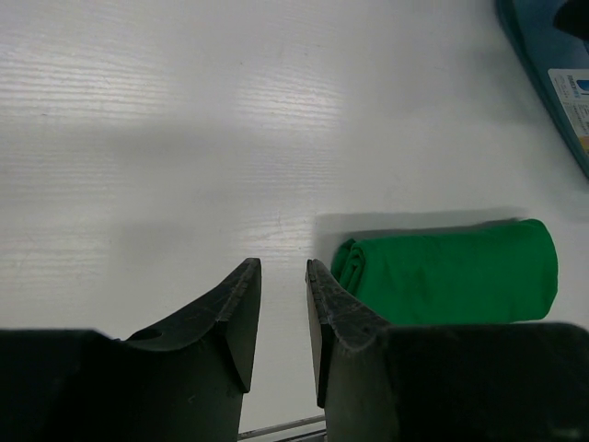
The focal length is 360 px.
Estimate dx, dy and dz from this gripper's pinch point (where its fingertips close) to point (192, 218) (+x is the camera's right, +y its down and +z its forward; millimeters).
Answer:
(-65, -21, 95)

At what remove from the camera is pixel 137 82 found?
212mm

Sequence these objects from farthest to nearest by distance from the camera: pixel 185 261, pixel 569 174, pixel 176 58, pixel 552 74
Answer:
pixel 569 174 > pixel 552 74 > pixel 185 261 > pixel 176 58

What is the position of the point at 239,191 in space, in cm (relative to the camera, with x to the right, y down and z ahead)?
(-4.0, -2.4, 25.2)

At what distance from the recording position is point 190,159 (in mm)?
234

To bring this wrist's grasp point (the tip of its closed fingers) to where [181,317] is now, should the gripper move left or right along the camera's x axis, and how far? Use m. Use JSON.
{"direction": "left", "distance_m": 0.022}

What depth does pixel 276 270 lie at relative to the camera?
27.8 cm

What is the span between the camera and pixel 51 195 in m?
0.210

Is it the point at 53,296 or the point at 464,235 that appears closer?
the point at 53,296

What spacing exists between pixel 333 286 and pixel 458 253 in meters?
0.214

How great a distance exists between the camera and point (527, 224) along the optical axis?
0.336 meters

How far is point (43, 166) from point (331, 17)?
20.5 cm

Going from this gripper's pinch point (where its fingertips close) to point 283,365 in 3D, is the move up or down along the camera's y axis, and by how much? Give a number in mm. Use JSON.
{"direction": "down", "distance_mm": 101}

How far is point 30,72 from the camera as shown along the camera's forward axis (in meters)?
0.192

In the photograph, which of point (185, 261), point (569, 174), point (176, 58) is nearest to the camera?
point (176, 58)

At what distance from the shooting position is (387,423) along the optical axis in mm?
37

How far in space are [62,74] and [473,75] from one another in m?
0.299

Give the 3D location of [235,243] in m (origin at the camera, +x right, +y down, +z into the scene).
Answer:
(-0.045, 0.013, 0.260)

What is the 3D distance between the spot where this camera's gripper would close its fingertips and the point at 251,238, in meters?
0.118

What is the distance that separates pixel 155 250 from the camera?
241 millimetres

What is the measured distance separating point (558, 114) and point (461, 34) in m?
0.128

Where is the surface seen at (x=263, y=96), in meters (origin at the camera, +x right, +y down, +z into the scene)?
(-0.022, -0.087, 0.241)

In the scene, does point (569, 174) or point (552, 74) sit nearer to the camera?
point (552, 74)

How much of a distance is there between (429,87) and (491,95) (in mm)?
68

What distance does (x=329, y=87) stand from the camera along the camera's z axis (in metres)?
0.257

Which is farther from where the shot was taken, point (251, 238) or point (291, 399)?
point (291, 399)

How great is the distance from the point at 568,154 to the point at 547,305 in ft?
0.513
